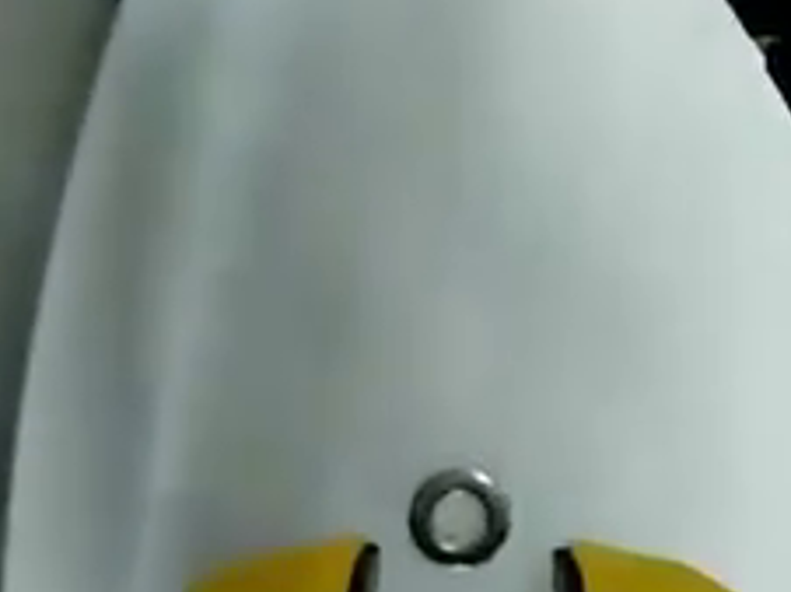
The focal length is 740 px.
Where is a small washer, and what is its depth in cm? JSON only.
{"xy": [456, 516], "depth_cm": 13.4}
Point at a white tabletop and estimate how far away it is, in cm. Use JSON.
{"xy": [341, 5], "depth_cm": 16.8}
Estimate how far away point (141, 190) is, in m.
0.158
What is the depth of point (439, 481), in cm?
13.6
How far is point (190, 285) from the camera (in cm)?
15.1
